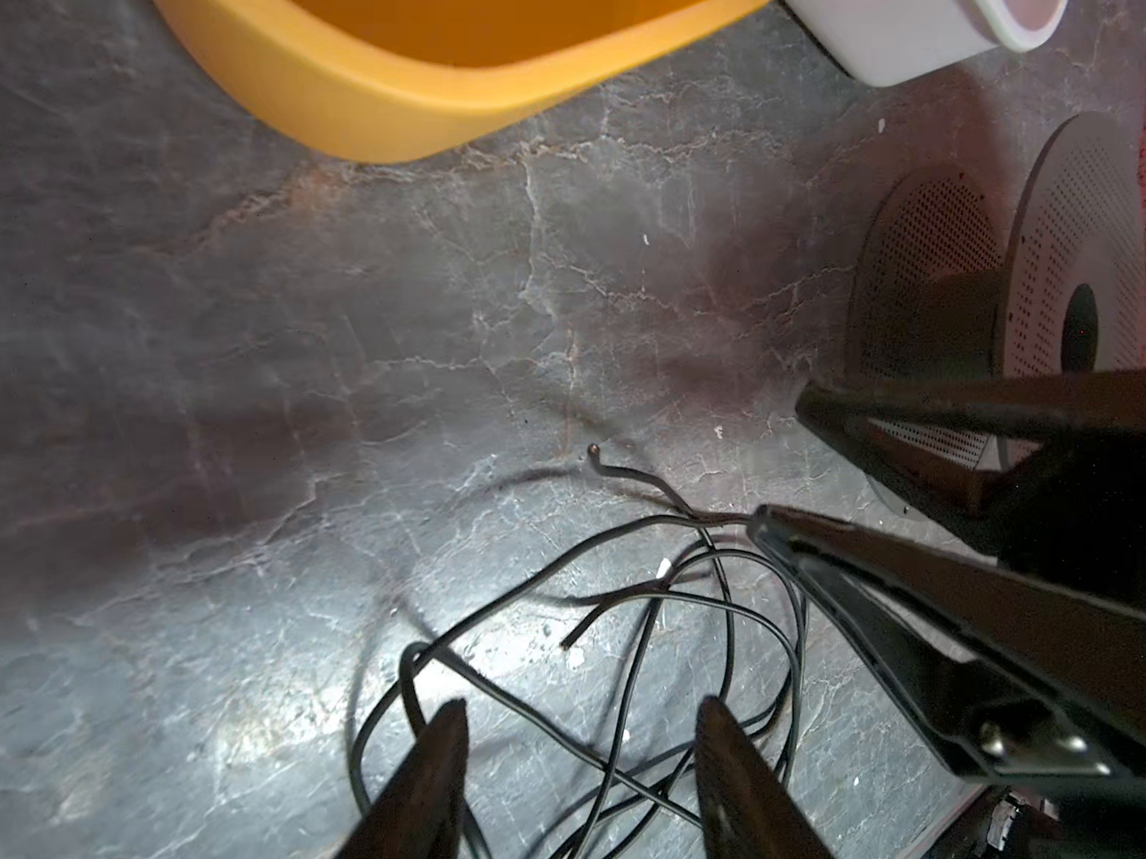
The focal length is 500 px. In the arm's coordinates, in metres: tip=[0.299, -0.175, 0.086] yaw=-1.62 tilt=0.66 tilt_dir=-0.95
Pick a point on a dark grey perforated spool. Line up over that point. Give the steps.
Dark grey perforated spool: pixel (925, 276)
Going straight down, the gripper lands at: (450, 597)
Offset right in the picture ≈ 0.277 m
Offset up in the picture ≈ 0.126 m
Picture right, in the arm's axes = (cos(yaw), sin(yaw)) = (cos(-1.62), sin(-1.62)) = (-0.049, -0.999)
Picture up, in the arm's axes = (-sin(yaw), cos(yaw)) = (0.999, -0.049)
Move = offset right × picture right + offset up × picture up = 0.277 × (-0.049, -0.999) + 0.126 × (0.999, -0.049) = (0.112, -0.283) m
Goal = tip + move = (0.299, -0.175) + (0.112, -0.283) = (0.411, -0.458) m
Length of the move = √(0.112² + (-0.283)²) = 0.304 m
Already lined up (within 0.02 m)? 0.304 ≥ 0.02, so no
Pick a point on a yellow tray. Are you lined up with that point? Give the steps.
Yellow tray: pixel (382, 81)
Going straight down, the gripper lands at: (450, 597)
Offset right in the picture ≈ -0.031 m
Offset up in the picture ≈ 0.104 m
Picture right, in the arm's axes = (cos(yaw), sin(yaw)) = (cos(-1.62), sin(-1.62)) = (-0.049, -0.999)
Picture up, in the arm's axes = (-sin(yaw), cos(yaw)) = (0.999, -0.049)
Move = offset right × picture right + offset up × picture up = -0.031 × (-0.049, -0.999) + 0.104 × (0.999, -0.049) = (0.105, 0.026) m
Goal = tip + move = (0.299, -0.175) + (0.105, 0.026) = (0.404, -0.149) m
Length of the move = √(0.105² + 0.026²) = 0.108 m
Lined up (within 0.02 m)? 0.108 ≥ 0.02, so no
